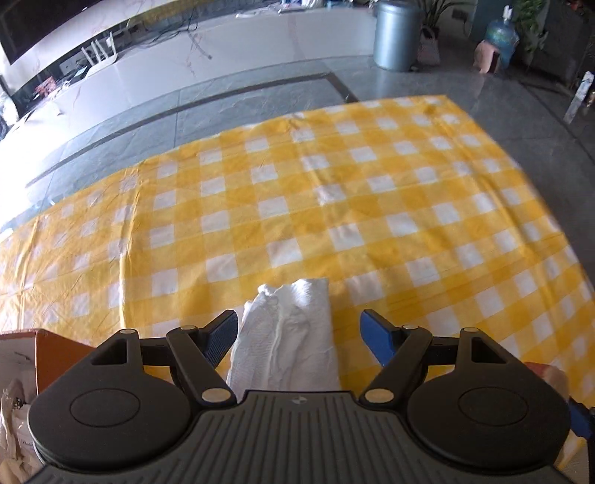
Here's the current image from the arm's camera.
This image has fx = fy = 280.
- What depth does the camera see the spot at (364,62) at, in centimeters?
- Around 122.4 centimeters.
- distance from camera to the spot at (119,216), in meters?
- Around 0.287 meters.
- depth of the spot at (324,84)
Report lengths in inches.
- Around 43.1 inches.
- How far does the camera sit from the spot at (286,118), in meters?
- Around 0.348 meters.
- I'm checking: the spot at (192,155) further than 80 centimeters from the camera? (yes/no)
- No.
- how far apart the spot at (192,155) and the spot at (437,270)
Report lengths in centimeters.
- Around 31.6 centimeters.
